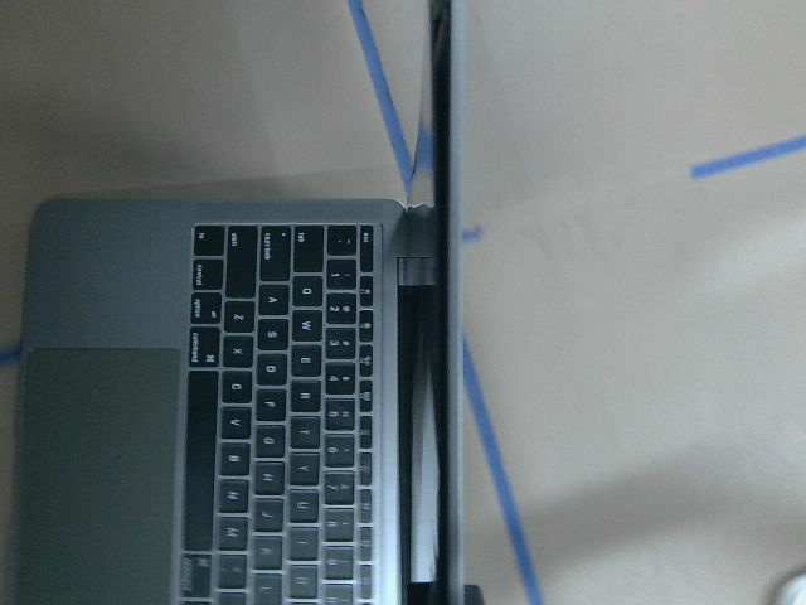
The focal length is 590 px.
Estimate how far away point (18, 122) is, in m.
0.338
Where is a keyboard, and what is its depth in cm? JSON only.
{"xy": [278, 530], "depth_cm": 30.3}
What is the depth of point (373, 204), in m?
0.323
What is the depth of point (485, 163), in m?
0.393
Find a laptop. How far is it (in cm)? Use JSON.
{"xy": [239, 419], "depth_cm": 31.0}
